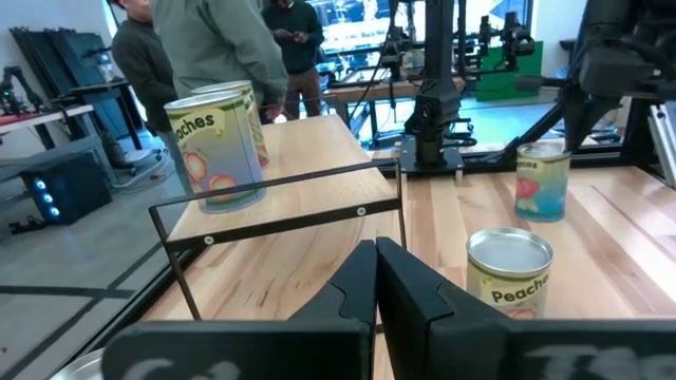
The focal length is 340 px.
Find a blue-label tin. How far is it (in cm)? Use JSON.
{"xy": [543, 162], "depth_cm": 46.9}
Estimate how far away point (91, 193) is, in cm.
286.9
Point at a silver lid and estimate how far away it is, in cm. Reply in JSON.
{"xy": [508, 251], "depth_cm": 29.3}
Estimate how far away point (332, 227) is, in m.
0.554
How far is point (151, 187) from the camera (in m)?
3.211
